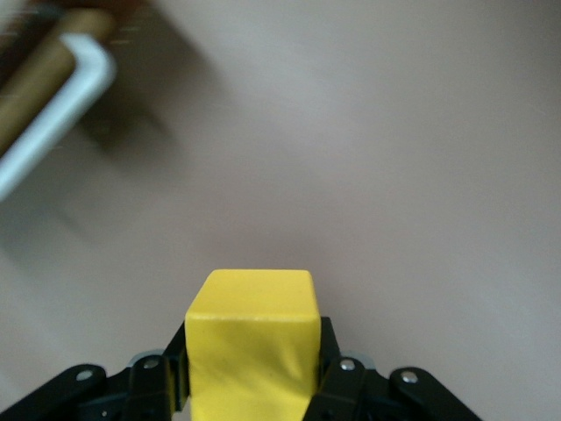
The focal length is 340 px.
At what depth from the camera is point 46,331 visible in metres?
0.439

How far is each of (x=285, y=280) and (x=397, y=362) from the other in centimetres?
31.4

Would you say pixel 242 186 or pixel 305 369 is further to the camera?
pixel 242 186

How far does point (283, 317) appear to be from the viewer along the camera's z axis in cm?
12.5

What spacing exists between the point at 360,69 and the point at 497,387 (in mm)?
400

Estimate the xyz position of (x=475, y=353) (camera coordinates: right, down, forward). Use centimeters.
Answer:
(22.6, 16.6, 39.3)

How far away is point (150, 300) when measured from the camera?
421 mm

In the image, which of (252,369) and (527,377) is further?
(527,377)

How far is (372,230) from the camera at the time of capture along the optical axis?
0.389m

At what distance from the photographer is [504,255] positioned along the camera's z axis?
37.9 centimetres

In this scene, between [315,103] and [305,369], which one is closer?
[305,369]

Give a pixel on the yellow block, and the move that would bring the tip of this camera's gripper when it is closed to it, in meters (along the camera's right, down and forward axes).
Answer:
[251, 338], offset (-0.001, -0.014, -0.040)

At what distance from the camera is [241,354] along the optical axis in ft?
0.406

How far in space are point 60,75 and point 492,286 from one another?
1.559ft

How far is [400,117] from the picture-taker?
373 mm

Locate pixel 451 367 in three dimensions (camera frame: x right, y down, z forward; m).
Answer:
(0.200, 0.184, 0.397)

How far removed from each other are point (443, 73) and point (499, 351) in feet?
1.058

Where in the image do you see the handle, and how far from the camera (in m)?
(62,105), 0.272 m

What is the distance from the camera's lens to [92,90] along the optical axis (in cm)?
27.2
